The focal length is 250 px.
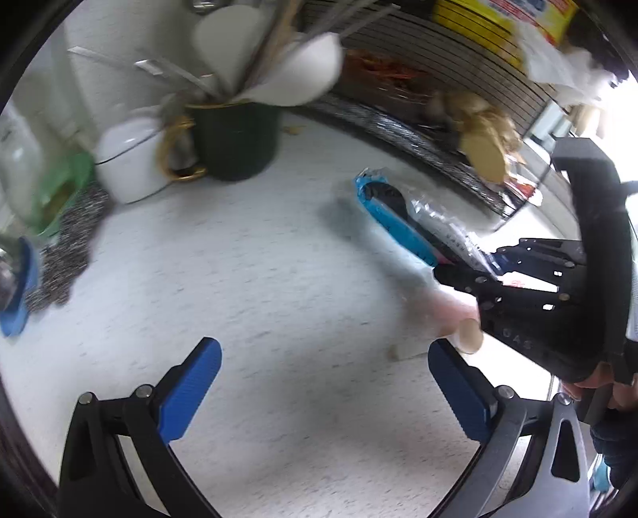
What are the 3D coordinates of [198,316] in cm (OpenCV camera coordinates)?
(-8.8, 3.5, 15.5)

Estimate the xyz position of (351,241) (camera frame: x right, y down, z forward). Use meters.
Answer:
(0.023, -0.021, 0.197)

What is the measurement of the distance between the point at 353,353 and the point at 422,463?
11.0 cm

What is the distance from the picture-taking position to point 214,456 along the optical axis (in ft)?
0.38

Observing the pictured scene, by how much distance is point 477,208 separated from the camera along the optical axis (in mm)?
245

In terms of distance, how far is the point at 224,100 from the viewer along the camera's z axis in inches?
5.26

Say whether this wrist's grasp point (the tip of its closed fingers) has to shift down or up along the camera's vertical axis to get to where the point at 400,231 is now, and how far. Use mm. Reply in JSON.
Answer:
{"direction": "up", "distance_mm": 61}

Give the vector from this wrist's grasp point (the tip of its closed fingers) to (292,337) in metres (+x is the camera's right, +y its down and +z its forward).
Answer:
(-0.021, 0.013, 0.029)

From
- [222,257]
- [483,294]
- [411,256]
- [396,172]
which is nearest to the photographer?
[483,294]

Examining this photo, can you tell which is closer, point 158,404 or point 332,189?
point 158,404

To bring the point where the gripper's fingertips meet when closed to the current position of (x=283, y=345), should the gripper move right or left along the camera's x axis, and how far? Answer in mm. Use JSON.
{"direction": "left", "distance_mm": 26}

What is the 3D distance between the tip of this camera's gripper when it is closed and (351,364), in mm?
46

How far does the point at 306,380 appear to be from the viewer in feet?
0.49

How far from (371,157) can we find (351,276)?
0.480 feet

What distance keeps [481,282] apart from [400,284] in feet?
0.21

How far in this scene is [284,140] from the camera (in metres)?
0.24

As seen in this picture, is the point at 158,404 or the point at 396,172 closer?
the point at 158,404

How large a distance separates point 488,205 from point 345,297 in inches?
8.71

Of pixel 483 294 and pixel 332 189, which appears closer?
pixel 483 294

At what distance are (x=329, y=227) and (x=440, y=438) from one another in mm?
197

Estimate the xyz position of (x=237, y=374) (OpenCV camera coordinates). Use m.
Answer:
(-0.057, 0.071, 0.143)

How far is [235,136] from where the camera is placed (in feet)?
0.51

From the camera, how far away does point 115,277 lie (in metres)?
0.15

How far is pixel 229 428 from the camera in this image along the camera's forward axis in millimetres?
126

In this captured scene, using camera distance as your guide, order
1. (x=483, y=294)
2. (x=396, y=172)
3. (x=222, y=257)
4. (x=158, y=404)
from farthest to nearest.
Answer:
(x=396, y=172)
(x=222, y=257)
(x=483, y=294)
(x=158, y=404)

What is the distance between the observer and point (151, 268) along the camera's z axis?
162 millimetres

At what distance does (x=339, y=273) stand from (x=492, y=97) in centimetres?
32.4
